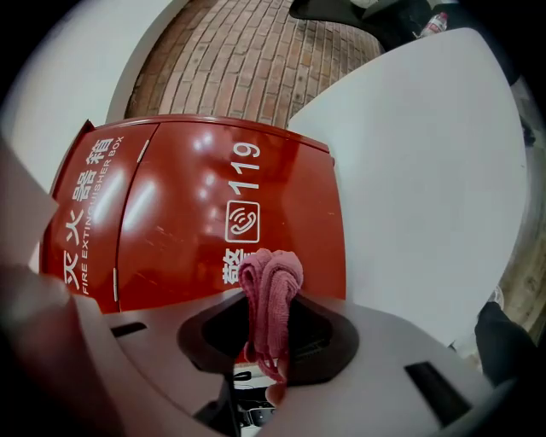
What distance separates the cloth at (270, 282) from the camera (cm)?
Its depth is about 8.3 cm.

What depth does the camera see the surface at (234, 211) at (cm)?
13.6 cm, roughly.

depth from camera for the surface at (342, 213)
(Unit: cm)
I'd say 21.4 cm.

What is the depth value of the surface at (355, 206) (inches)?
It's about 7.5 in away.

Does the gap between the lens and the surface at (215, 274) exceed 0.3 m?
no

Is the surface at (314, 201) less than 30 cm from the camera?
yes

